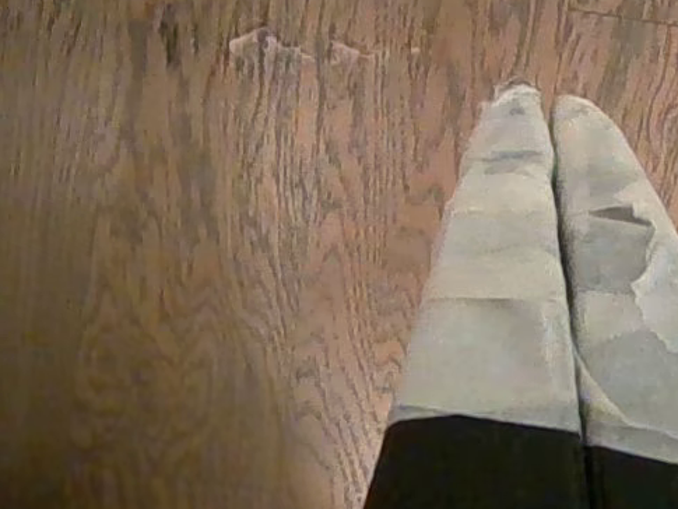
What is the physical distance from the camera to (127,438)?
59.5 centimetres

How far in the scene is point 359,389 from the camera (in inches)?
22.36

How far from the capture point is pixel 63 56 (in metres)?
0.536

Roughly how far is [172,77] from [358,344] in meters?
0.193

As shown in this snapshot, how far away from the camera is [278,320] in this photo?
0.562 metres

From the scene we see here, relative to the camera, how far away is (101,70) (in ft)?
1.757

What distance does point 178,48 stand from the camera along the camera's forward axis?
52.7 cm

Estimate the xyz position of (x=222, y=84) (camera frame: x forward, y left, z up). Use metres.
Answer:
(0.529, 0.065, 0.099)

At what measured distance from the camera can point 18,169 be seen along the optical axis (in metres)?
0.558

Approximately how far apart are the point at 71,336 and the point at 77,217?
0.245 feet

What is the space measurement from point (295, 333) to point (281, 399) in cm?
4.4

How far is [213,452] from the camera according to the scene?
23.24 inches

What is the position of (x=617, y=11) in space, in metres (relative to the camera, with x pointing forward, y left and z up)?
(0.488, -0.159, 0.138)

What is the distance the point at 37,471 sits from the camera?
60.9 cm

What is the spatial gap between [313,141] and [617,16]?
0.623ft

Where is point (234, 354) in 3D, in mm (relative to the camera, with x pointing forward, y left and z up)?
(571, 61, -60)
